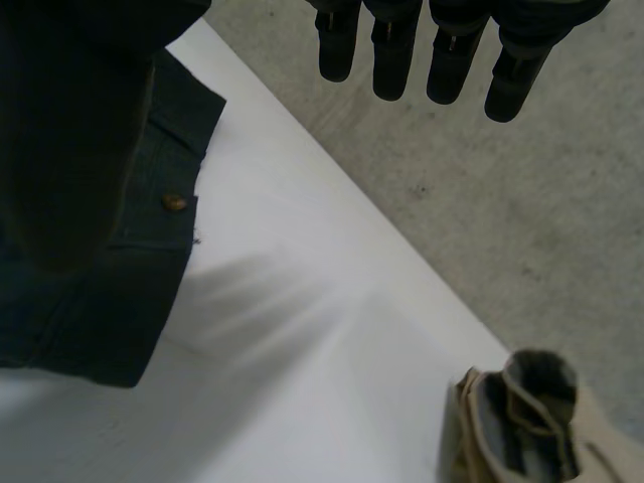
The range from the camera to the surface at x=408, y=227 is 67.8 centimetres.
In camera coordinates, the coppery rivet at x=173, y=201 has a depth of 24.4 centimetres.
The camera is separated from the surface at x=172, y=134 by 32.8 centimetres.
Of the surface at x=437, y=455 and the surface at x=197, y=330, the camera is farther from the surface at x=437, y=455.
The surface at x=429, y=119 lies at roughly 63.5 centimetres from the camera.
